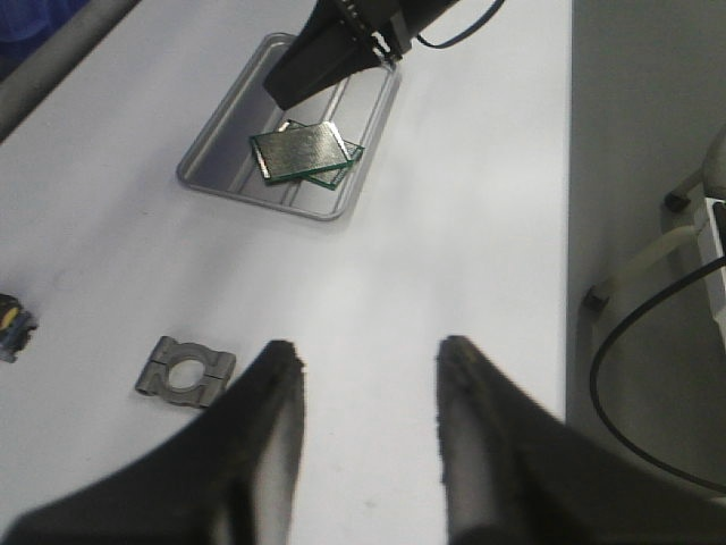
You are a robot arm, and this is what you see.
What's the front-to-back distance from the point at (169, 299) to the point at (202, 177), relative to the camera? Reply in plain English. Looks like 73 mm.
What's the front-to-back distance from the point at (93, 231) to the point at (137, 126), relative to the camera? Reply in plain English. Looks like 77 mm.
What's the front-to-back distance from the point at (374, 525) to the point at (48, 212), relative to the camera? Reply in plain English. Looks like 125 mm.
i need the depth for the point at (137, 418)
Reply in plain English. Close to 346 mm.
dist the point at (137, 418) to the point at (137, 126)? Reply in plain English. approx 280 mm
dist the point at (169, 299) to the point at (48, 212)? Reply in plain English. roughly 134 mm
